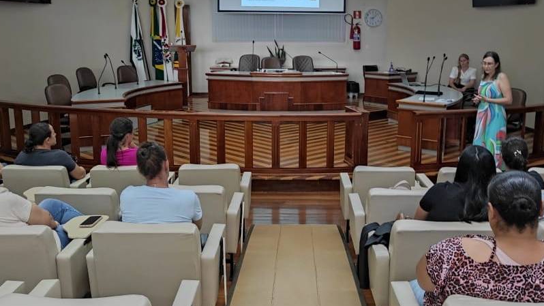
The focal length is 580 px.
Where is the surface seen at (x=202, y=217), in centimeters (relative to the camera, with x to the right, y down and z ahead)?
(-44, 41, 365)

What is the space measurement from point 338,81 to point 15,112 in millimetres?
5903

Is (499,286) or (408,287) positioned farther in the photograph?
(408,287)

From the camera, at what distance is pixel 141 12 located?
38.8 ft

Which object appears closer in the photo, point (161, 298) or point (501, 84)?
point (161, 298)

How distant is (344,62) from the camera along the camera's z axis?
13718 mm

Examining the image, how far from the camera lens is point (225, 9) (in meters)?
12.6

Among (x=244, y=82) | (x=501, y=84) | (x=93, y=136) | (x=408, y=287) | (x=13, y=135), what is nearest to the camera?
(x=408, y=287)

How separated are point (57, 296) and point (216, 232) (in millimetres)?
936

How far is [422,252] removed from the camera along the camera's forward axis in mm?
2750

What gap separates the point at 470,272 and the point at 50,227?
75.8 inches

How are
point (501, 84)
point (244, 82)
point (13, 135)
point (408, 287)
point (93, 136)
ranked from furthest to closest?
point (244, 82) > point (13, 135) > point (93, 136) > point (501, 84) > point (408, 287)

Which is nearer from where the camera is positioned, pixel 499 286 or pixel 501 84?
pixel 499 286

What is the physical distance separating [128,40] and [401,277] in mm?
9888

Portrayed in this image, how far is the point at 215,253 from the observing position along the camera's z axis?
293cm

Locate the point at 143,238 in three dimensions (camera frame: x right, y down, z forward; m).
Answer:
(-0.57, 0.38, 2.59)

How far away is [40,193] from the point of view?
339 centimetres

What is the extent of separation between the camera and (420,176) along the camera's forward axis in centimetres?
447

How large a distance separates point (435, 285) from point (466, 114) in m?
4.55

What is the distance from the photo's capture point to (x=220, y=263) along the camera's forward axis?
3520mm

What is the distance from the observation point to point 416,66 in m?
11.8

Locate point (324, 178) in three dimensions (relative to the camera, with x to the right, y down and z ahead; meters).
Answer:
(0.54, 0.26, 5.90)

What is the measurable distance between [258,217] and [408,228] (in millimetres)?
2627
